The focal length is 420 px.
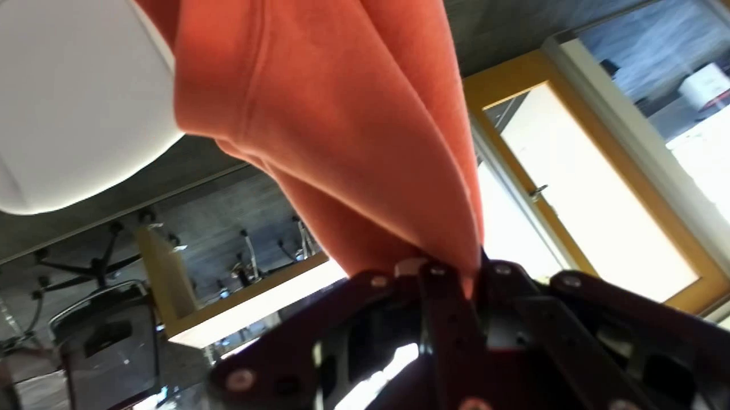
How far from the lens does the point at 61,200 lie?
34.52 inches

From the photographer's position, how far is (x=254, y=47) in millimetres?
121

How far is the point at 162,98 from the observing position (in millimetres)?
864

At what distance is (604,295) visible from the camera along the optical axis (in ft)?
0.37

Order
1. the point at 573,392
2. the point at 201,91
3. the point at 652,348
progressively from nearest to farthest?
the point at 573,392 → the point at 652,348 → the point at 201,91

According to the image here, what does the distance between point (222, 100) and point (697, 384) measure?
140 mm

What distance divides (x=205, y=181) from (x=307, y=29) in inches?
107.53

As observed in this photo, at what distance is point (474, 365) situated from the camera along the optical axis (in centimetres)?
8.0

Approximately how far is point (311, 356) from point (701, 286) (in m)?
3.97

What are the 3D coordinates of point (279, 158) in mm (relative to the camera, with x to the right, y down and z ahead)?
(-28, -15, 132)

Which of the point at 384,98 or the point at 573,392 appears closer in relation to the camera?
the point at 573,392

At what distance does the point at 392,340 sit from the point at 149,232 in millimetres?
2799

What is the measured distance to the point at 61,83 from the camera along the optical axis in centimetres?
77.0

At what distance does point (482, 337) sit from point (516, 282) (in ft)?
0.12

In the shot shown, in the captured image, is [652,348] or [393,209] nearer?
[652,348]

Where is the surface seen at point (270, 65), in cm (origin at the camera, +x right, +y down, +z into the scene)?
(-2.9, -4.1, 12.2)

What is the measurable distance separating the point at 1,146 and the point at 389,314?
967 mm

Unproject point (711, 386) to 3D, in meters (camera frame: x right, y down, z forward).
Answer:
(0.073, 0.038, 0.089)

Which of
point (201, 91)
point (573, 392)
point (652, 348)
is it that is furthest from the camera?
point (201, 91)

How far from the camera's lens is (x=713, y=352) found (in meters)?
0.09

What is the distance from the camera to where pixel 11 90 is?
2.420 ft

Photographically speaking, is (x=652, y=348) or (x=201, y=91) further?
(x=201, y=91)

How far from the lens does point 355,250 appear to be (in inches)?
5.93
